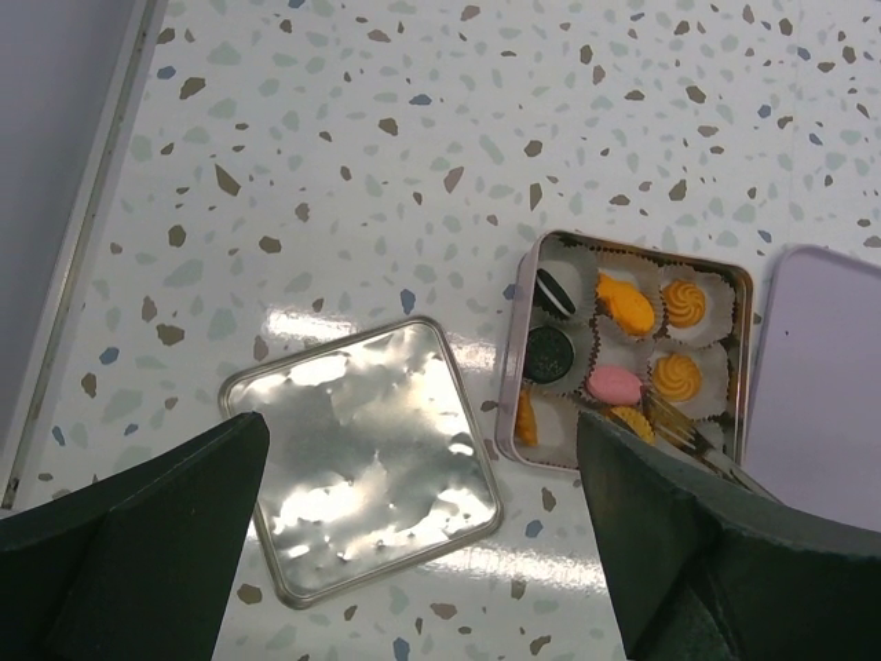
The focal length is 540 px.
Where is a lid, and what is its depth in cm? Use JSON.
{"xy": [377, 485], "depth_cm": 42.4}
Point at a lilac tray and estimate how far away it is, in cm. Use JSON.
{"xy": [815, 419], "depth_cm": 47.1}
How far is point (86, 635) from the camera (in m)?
0.073
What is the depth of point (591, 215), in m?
0.480
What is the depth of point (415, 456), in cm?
43.1
